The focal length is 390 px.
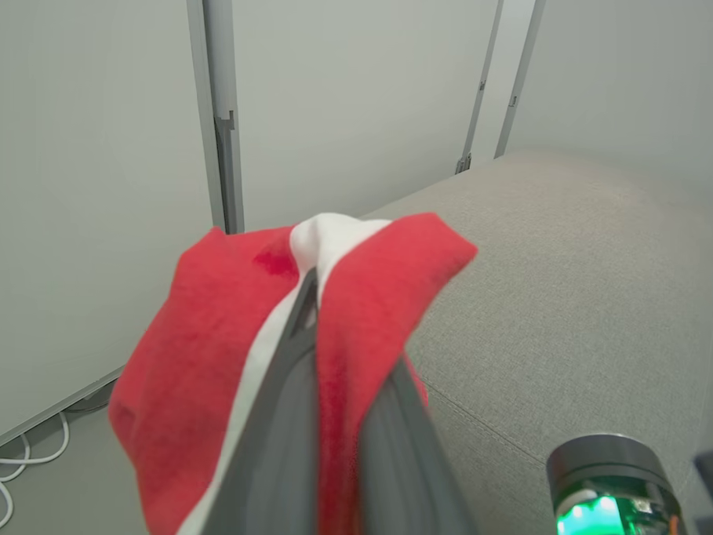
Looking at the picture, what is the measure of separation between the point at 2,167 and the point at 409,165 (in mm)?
1026

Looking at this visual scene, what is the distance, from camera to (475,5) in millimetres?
1143

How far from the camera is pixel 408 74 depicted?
1.022 metres

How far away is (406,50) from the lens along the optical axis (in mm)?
975

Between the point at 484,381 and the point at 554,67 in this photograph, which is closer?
the point at 484,381

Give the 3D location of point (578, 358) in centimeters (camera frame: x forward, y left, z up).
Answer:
(41.3, -23.6, -9.6)

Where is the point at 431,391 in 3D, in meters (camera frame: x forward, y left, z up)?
(0.398, -0.077, -0.127)

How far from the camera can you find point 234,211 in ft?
2.518

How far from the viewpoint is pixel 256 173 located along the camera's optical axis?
30.32 inches

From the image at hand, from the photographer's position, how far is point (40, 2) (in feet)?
1.336

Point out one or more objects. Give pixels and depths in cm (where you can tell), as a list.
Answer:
- grey seat (590, 294): 50.0 cm
- red garment (198, 373)

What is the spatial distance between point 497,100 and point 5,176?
4.753 feet

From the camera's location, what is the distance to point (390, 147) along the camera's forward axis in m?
1.108

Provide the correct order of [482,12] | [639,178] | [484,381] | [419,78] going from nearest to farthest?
[484,381], [639,178], [419,78], [482,12]

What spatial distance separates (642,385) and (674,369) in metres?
0.064

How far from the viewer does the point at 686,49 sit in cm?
100.5

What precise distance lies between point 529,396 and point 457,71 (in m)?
1.153

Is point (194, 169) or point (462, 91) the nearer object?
point (194, 169)
